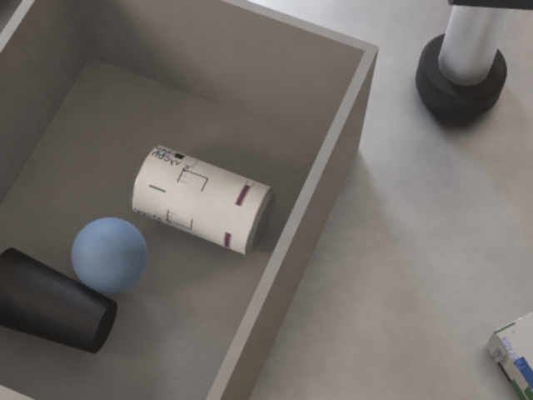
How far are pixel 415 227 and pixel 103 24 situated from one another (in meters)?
0.359

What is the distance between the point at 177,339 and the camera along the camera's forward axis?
0.985 metres

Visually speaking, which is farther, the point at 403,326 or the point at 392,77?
the point at 392,77

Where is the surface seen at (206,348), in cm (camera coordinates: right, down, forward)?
(-5.3, 13.3, 98.2)

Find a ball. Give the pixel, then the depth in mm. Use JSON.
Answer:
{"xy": [109, 255], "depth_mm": 935}

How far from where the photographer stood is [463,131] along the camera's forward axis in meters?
1.103

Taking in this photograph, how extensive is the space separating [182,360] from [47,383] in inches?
4.69

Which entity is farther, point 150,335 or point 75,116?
point 75,116

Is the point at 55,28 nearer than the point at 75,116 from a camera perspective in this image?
Yes

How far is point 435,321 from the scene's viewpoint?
100.4cm

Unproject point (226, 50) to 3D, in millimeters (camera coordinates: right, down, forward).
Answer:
(-37, -139, 1019)

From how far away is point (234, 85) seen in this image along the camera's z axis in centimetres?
106.4

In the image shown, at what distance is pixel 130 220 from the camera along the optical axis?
1.041 meters

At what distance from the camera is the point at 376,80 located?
1.129 m

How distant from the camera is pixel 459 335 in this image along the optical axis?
999mm

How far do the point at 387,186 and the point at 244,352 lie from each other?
31.0 centimetres

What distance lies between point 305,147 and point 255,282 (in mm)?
153

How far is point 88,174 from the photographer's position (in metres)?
1.063
